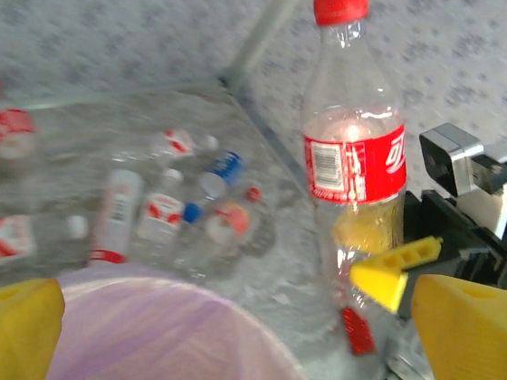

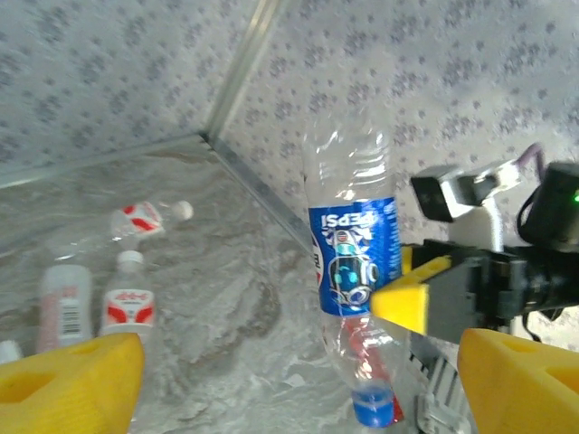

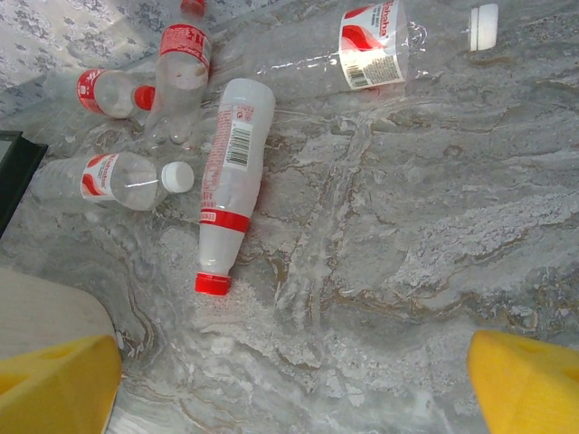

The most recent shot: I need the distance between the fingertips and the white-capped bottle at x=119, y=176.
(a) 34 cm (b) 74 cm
(a)

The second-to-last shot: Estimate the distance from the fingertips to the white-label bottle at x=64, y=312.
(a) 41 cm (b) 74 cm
(a)

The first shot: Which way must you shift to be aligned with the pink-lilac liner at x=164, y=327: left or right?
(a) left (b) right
(a)

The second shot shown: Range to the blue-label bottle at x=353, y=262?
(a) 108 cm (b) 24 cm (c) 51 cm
(b)

